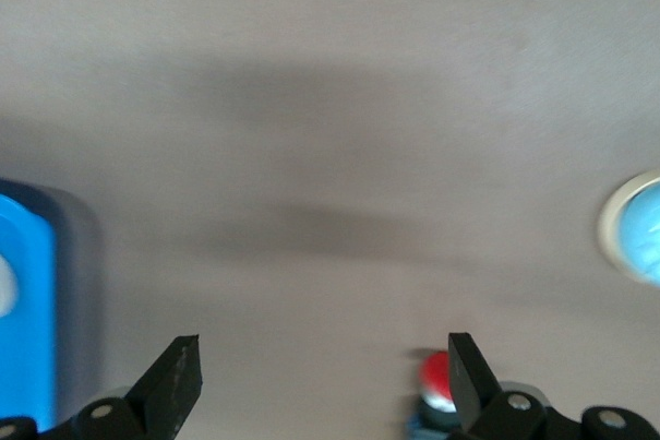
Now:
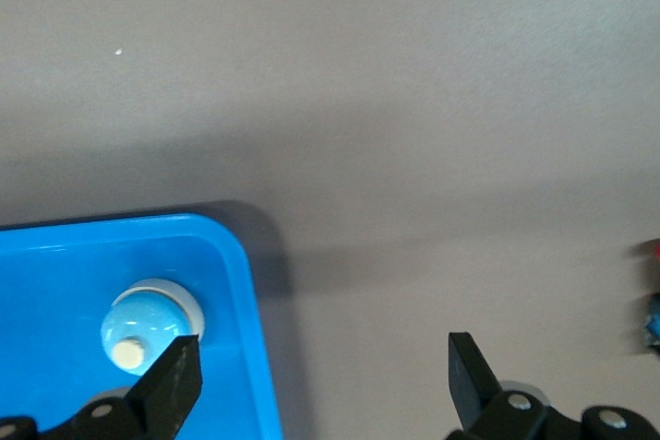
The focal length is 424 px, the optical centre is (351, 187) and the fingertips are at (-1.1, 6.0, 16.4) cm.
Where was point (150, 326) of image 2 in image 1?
out of view
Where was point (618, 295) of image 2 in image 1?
[391, 387]
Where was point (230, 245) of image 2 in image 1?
[33, 232]
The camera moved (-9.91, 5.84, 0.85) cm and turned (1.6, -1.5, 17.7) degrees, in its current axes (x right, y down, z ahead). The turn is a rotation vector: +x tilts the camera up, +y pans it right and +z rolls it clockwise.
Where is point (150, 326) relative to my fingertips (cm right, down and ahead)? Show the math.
Same point in image 1: out of view, so can't triangulate
Depth by eye: about 26.9 cm
Right of the camera: about -12.9 cm
Down from the camera: about 8.9 cm
From the fingertips = (right, down, depth) - fingertips = (-12.9, 8.9, 26.9) - (-1.1, 6.0, 16.4) = (-11.8, 2.9, 10.5) cm
If I closed now, would that point be between the fingertips? no
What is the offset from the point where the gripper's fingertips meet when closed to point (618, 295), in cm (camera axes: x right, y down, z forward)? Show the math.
Same point in image 1: (391, 387)
Lens distortion: small
Without the rotation = (391, 387) rotated by (-1.6, 1.5, -17.7) degrees = (465, 379)
Disparity in x = 465 - 618 = -153 px
Pixels from centre = 465 - 351 = 114 px
Depth = (focal length * move right - pixels from centre * move ahead) / disparity = (424 * (-9.91) - 114 * 0.85) / (-153) = (-4201.84 - 96.9) / (-153) = -4298.74 / (-153) = 28.1 cm
Right of the camera: about 17.9 cm
Down from the camera: about 7.3 cm
From the fingertips = (right, down, depth) - fingertips = (17.9, 7.3, 28.1) - (-1.1, 6.0, 16.4) = (19.0, 1.3, 11.7) cm
If I closed now, would that point be between the fingertips? no
